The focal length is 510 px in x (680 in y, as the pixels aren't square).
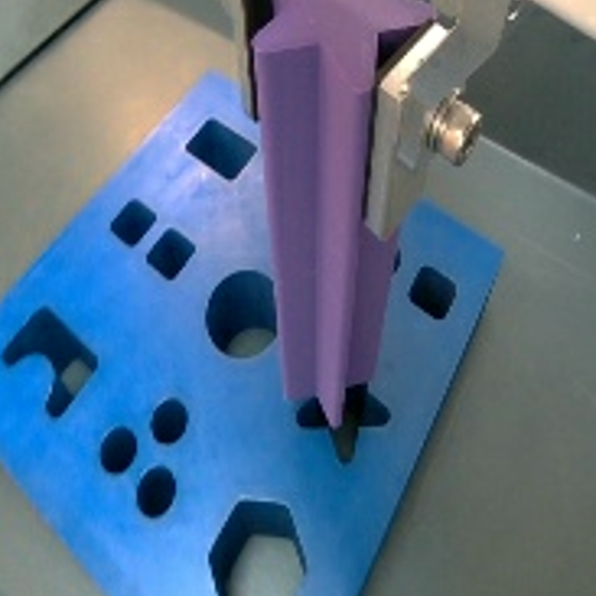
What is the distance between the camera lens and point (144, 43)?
0.463 metres

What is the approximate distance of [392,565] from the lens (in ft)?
0.904

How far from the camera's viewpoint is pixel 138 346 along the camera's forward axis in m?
0.277

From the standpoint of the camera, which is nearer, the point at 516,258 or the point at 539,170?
the point at 516,258

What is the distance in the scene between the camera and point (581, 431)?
0.301 m

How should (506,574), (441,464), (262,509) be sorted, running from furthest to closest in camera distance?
1. (441,464)
2. (506,574)
3. (262,509)

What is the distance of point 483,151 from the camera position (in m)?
0.392

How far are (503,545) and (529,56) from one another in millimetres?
240

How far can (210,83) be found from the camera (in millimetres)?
359

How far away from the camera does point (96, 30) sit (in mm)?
474

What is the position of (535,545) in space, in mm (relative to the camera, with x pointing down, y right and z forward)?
(99, 127, 277)

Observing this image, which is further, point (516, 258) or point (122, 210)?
point (516, 258)

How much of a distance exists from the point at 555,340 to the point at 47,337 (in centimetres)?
31.4

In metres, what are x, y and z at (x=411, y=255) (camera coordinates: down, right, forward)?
(-0.019, 0.066, 0.295)

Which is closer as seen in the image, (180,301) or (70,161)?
(180,301)

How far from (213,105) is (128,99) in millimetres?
125

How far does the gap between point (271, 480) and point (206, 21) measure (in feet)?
1.171

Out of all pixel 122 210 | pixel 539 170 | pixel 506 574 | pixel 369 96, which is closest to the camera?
pixel 369 96

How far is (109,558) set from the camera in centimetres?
23.3

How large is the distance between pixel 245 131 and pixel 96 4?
0.264m

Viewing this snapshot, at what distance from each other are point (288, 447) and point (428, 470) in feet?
0.303

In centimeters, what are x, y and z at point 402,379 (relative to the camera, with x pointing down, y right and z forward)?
(3.1, 5.4, 26.4)

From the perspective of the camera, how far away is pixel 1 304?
0.291 meters
